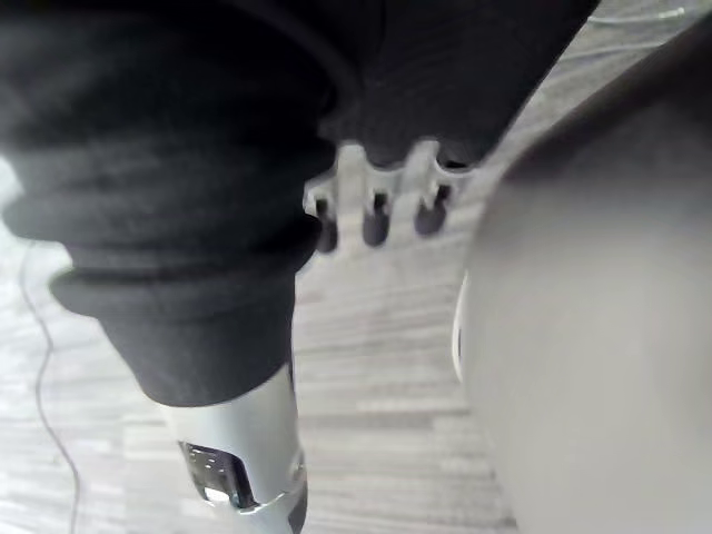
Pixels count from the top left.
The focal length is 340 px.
The distance between the lens and the grey striped carpet at (378, 368) is 665 millimeters.
The depth of the spot at pixel (668, 108) is 96 millimeters.
The spot at pixel (325, 371) has a depth from the camera of 717 millimeters.
The z-distance from the camera to the spot at pixel (17, 22) is 35 millimeters.
Relative to the camera, the spot at pixel (634, 346) sits at a depth of 101 millimeters.
Along the camera's viewing axis, the spot at pixel (110, 472) is 1014 millimeters out.
The scene depth at the spot at pixel (642, 438) is 102 millimeters.
